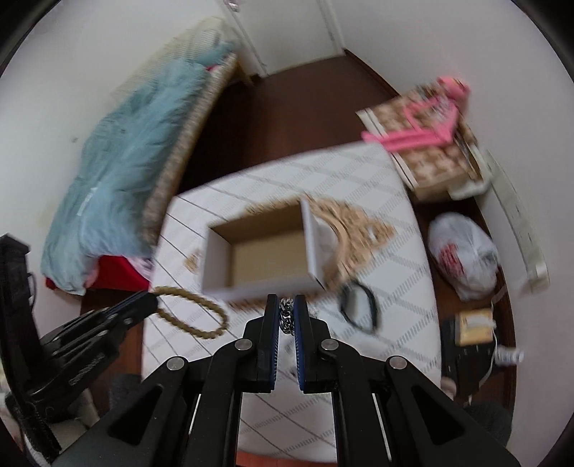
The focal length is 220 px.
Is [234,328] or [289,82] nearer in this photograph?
[234,328]

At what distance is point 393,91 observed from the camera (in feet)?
3.337

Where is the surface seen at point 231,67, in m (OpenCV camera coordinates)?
(-0.434, -1.401, 1.301)

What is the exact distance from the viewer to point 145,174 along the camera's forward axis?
23.58 inches

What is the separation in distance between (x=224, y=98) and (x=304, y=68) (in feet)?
2.896

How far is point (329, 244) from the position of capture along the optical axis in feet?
1.141

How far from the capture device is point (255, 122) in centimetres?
142.0

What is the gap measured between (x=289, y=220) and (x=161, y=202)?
0.545m

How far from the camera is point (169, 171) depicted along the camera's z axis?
0.714 metres

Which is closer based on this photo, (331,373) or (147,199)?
(331,373)

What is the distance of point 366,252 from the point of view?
320 millimetres

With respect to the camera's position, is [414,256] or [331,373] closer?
[331,373]

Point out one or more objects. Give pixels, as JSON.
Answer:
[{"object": "silver chain", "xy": [285, 315]}]

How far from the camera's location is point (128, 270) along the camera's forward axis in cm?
61.6

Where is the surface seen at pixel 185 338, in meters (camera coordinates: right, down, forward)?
(-0.191, 0.180, 0.364)

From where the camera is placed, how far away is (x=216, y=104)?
1.901 meters

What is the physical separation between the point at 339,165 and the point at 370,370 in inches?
15.90

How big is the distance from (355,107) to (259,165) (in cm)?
71.6
